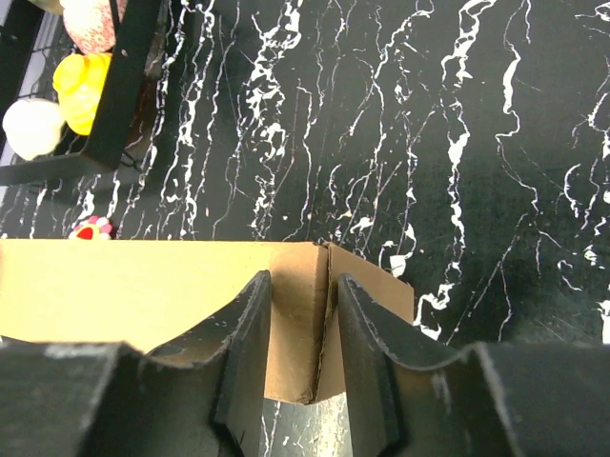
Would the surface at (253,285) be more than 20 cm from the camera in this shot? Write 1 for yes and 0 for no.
0
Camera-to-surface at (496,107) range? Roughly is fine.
30 cm
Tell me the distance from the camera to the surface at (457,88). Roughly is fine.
32 cm
